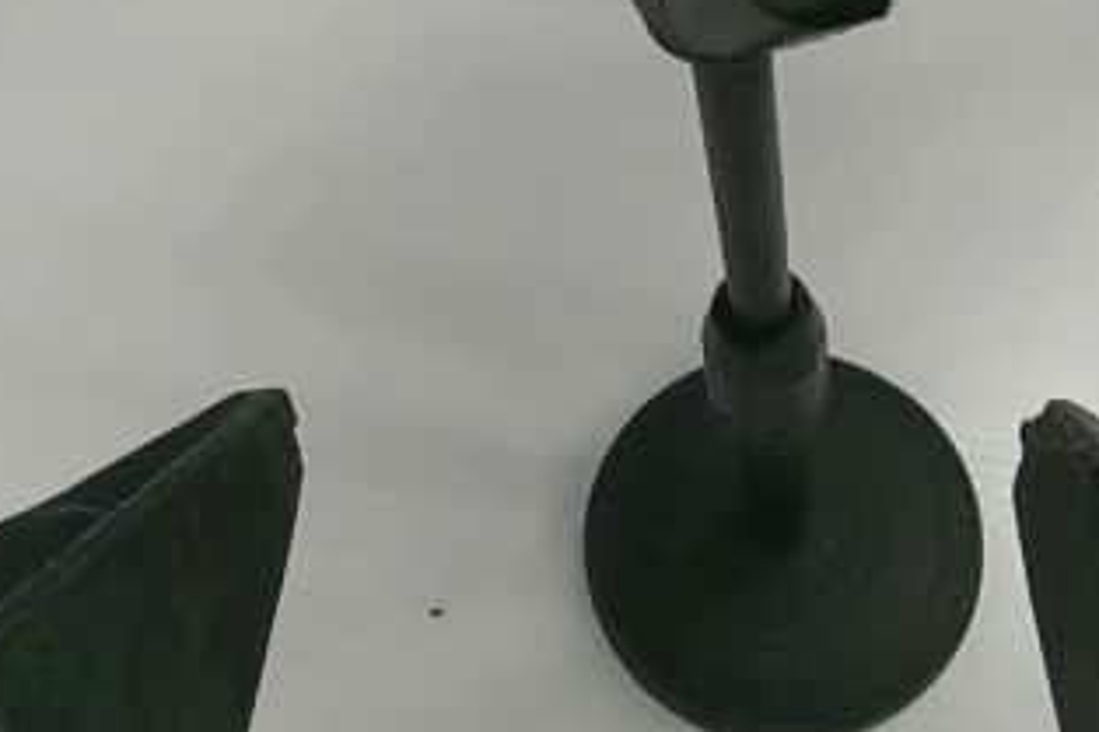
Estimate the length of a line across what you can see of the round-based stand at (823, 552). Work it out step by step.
Actual span ≈ 10.6 cm
Endpoints: (590, 576), (980, 537)
Span in pixels = √((980 − 590)² + (576 − 537)²) = 392 px
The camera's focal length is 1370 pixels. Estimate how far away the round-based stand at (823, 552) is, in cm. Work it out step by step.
Distance = focal length × actual span / span in pixels = 1370 × 10.6 / 392 = 37.0 cm
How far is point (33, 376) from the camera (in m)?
0.434
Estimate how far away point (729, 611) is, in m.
0.361
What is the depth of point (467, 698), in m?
0.372
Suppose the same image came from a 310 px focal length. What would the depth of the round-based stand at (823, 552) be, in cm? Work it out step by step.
Distance = focal length × actual span / span in pixels = 310 × 10.6 / 392 = 8.4 cm
